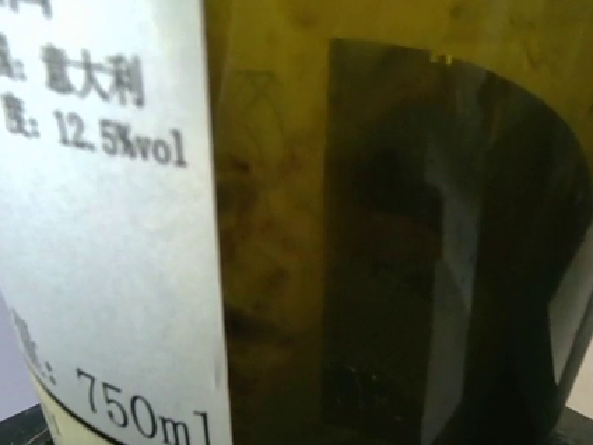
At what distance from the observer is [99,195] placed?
0.160 ft

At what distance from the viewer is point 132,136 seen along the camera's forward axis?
0.05 metres

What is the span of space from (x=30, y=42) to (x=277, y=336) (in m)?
0.03

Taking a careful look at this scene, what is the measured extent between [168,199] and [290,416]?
0.02m

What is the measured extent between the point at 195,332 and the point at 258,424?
12 mm

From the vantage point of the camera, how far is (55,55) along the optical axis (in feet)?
0.14

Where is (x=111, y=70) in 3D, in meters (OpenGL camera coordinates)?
(-0.013, 0.011, -0.044)

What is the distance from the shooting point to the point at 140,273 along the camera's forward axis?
0.05 metres

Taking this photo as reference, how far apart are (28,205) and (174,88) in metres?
0.02

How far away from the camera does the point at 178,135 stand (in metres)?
0.04

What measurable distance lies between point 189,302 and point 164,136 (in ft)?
0.05

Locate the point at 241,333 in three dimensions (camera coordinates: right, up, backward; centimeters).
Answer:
(-0.5, -1.0, -5.2)

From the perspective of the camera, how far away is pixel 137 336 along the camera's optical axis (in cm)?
5.4

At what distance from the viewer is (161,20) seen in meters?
0.04

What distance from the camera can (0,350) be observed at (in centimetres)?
60.3

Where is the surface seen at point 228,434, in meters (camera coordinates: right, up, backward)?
(-0.007, -0.021, -0.057)

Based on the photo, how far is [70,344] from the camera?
2.25 inches
